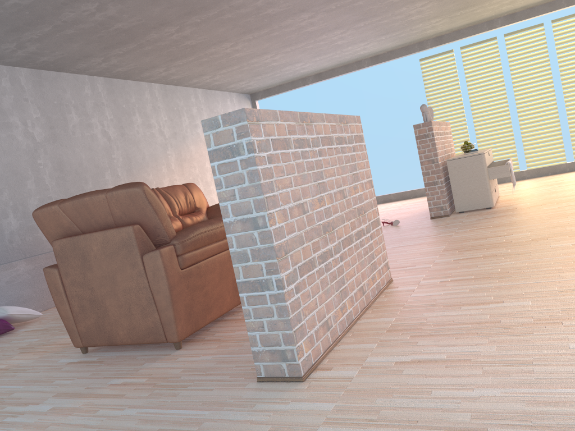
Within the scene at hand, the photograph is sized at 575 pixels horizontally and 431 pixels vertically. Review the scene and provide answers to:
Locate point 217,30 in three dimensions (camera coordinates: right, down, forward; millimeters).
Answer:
(-752, -1980, 5312)

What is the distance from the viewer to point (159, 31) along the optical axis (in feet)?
16.3

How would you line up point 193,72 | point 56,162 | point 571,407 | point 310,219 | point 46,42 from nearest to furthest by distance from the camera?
point 571,407 → point 310,219 → point 46,42 → point 56,162 → point 193,72

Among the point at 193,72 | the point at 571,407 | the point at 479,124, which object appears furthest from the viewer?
the point at 479,124

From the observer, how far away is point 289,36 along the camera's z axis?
614 centimetres

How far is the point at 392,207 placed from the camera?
7.60 metres

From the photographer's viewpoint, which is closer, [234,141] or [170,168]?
[234,141]

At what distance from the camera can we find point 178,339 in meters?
2.61

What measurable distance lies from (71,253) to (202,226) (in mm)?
737

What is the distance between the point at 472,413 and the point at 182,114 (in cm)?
678

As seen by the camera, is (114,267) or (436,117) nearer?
(114,267)

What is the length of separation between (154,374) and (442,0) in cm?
552

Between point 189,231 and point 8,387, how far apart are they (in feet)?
4.06

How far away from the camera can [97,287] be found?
8.96 feet

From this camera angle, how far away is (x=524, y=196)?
18.9ft

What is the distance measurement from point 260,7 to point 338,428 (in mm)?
4362

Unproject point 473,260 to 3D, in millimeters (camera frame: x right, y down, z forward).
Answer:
(1213, 292, 3255)

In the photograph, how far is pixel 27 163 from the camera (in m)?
5.10

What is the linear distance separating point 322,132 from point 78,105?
4301 mm

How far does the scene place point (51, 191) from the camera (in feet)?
17.4

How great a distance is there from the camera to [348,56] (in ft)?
26.2

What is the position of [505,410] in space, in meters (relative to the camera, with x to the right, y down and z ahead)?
(0.62, 0.55, 1.42)

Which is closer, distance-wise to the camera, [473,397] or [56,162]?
[473,397]
